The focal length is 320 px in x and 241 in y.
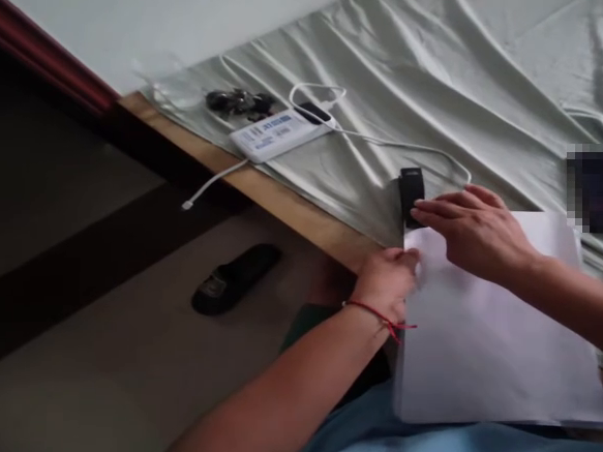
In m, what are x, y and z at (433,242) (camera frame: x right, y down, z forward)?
(0.159, 0.026, 0.371)

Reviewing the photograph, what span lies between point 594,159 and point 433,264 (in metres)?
0.345

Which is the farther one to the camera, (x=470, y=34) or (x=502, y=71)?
(x=470, y=34)

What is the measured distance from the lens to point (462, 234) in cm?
27.8

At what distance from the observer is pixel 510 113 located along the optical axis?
0.456 metres

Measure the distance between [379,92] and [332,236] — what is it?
34.2 centimetres

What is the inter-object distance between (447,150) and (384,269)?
0.285m

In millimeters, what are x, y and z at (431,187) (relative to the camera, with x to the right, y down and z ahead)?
(180, -73, 431)

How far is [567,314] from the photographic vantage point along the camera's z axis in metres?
0.227

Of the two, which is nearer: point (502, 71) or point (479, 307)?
point (479, 307)

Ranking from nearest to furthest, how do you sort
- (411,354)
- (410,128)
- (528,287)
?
(528,287)
(411,354)
(410,128)

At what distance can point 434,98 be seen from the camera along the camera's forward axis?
50.4cm

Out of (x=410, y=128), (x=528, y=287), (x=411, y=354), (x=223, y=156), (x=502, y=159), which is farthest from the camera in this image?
(x=223, y=156)

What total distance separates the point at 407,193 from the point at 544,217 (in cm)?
18.3

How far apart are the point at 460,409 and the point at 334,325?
17.4cm

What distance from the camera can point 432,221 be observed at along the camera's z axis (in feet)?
1.056

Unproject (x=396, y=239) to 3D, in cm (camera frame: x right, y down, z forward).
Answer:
(11.7, 2.2, 39.4)

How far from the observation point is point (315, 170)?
1.620 ft

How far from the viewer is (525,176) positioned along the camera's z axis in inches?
15.80

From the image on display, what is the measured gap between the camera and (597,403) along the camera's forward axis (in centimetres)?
24.8

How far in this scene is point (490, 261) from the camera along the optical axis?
270 mm

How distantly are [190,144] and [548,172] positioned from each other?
1.800 feet

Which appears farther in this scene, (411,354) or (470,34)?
(470,34)
